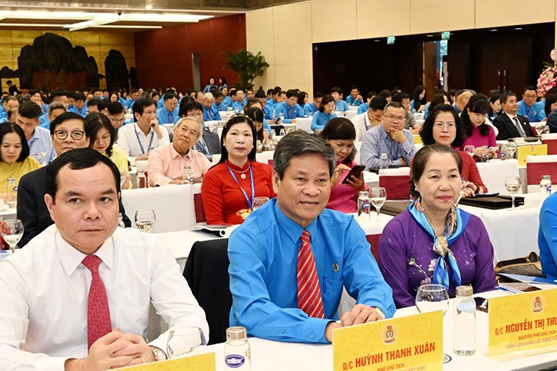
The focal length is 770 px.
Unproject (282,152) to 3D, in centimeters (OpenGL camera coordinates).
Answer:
(1, 10, -242)

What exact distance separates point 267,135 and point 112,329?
24.6ft

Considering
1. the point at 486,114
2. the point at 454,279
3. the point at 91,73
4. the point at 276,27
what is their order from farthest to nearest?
the point at 91,73 → the point at 276,27 → the point at 486,114 → the point at 454,279

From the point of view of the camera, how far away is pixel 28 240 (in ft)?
12.2

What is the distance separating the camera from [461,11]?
15.0m

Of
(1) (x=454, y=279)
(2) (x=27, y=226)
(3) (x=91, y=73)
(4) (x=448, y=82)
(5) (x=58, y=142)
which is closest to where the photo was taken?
(1) (x=454, y=279)

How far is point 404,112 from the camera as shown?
6312 millimetres

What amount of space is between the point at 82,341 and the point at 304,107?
12906mm

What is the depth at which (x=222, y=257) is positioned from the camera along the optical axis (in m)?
2.58

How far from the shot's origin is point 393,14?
16743 mm

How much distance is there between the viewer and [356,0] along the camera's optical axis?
17794 millimetres

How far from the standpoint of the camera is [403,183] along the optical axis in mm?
5144

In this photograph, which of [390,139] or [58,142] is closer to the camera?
[58,142]

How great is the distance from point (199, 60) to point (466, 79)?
10.6 metres

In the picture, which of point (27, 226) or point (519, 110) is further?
point (519, 110)

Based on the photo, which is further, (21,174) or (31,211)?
(21,174)

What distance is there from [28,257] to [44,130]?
5.47m

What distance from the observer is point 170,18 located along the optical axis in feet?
74.2

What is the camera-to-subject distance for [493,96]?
33.6ft

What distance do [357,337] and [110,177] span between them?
86 centimetres

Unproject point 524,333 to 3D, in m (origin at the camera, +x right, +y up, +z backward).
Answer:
(0.62, -0.37, -1.89)

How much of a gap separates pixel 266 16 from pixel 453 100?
32.8 feet

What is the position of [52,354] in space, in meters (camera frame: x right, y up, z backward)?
(-0.61, -0.46, -2.13)
